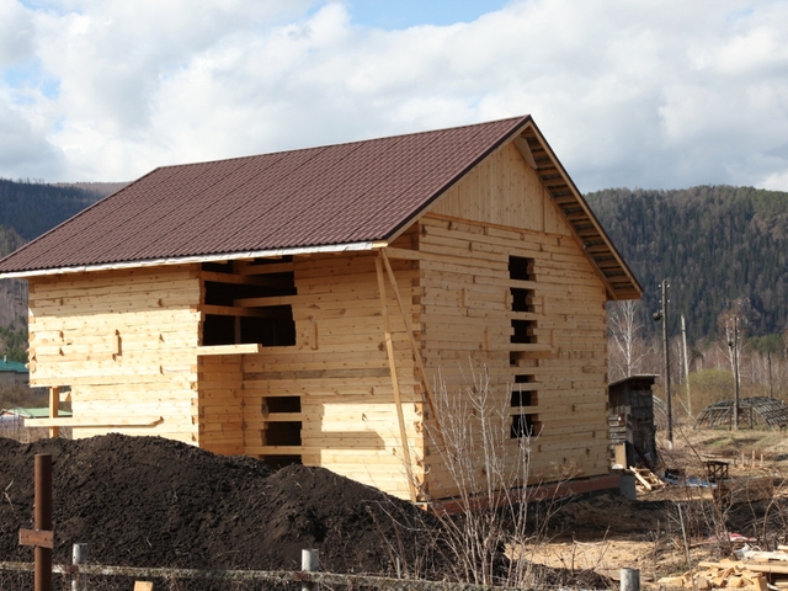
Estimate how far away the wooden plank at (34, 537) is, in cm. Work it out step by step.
Opposite edges: (18, 537), (53, 540)
Real size ≈ 27.2 cm
Size in the image = √((53 - 18)² + (540 - 537)²) = 35 px
Focal length ≈ 1150 px
Distance = focal length × real size / size in the image = 1150 × 27.2 / 35 = 893.7 cm
